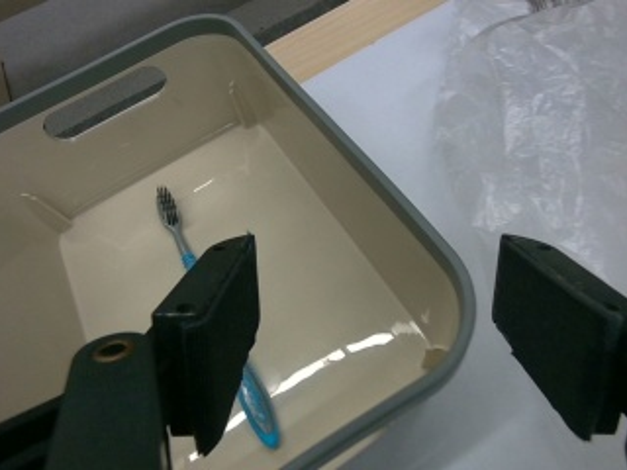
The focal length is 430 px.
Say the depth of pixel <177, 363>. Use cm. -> That's 7.4 cm.
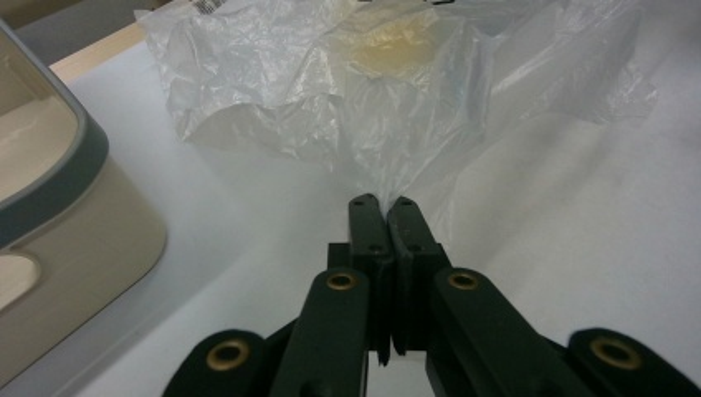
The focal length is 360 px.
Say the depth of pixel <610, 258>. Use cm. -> That's 19.0 cm.
